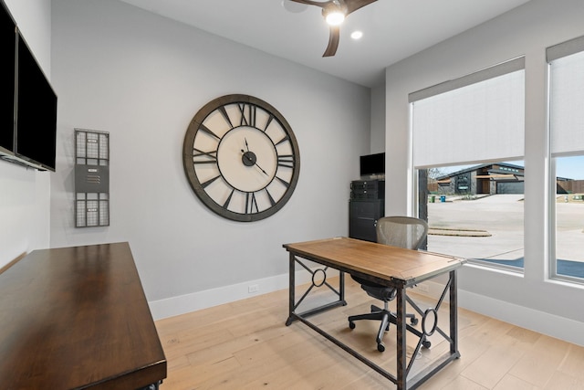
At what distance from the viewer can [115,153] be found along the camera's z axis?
8.13ft

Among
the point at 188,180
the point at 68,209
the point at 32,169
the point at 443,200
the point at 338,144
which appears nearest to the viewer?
the point at 32,169

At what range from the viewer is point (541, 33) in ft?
7.85

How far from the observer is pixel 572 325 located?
7.18ft

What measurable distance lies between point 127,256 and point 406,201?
10.2ft

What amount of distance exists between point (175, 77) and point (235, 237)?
1838mm

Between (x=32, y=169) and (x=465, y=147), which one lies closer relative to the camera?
(x=32, y=169)

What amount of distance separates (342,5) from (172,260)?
2696 mm

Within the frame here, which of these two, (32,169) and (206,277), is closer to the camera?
(32,169)

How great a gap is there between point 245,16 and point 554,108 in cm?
299

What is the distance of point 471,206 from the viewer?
313 centimetres

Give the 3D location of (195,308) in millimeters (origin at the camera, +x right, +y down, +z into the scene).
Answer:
(-1020, 1199, 2850)

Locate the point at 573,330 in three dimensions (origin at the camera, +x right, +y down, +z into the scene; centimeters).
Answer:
(228, 109, 218)

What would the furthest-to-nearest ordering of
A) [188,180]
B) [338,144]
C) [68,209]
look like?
[338,144]
[188,180]
[68,209]

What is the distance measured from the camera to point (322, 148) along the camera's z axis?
154 inches

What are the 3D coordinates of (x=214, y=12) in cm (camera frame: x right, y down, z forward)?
(-76, -179, 263)

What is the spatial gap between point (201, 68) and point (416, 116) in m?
2.67

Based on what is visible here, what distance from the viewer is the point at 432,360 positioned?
196 cm

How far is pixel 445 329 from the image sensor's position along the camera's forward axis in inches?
94.6

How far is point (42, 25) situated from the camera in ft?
6.47

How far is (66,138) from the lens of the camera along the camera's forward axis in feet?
7.48

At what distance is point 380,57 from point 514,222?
2444mm

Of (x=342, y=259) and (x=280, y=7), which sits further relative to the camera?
(x=280, y=7)
